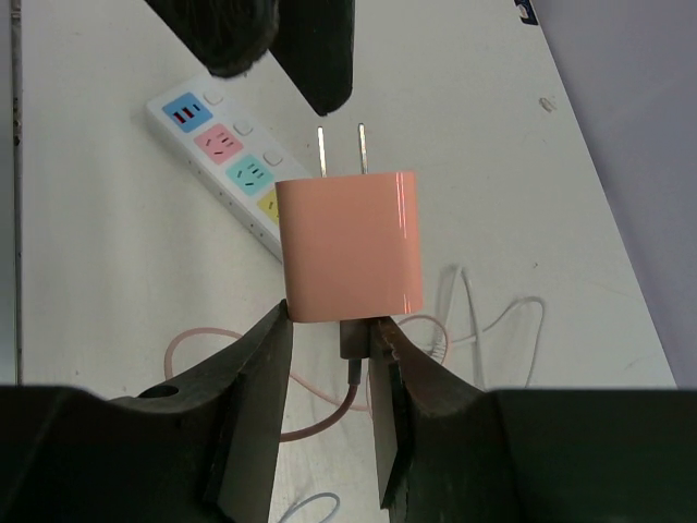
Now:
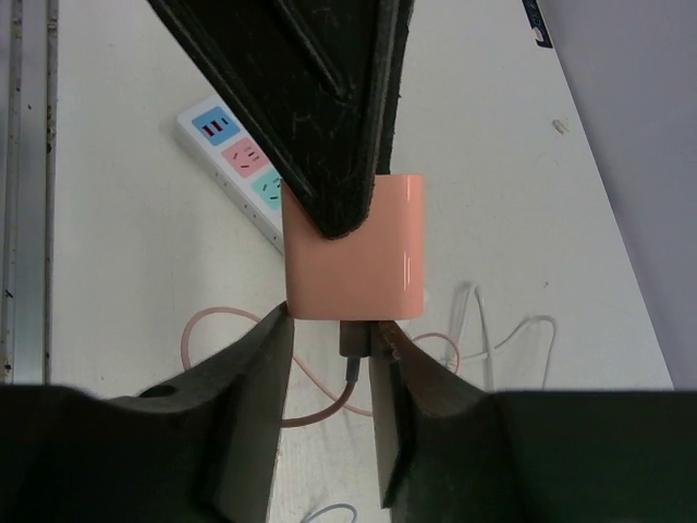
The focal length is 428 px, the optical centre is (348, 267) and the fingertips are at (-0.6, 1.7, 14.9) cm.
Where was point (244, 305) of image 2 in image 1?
[228, 311]
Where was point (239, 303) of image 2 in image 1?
[223, 305]
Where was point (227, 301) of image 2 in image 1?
[210, 303]
